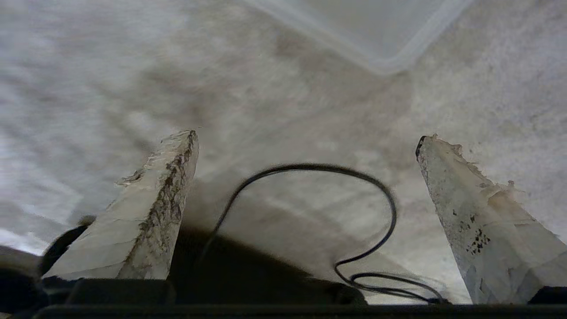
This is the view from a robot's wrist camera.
- How far does the spot at pixel (445, 258) lie from the point of view of this shot? Use cm.
- 43.9 cm
- Compute the norm of the vector from the spot at pixel (313, 205) to the spot at pixel (350, 77). Use cm.
- 19.9 cm
- Find the depth of the spot at pixel (234, 61). Use cm.
- 23.3 cm
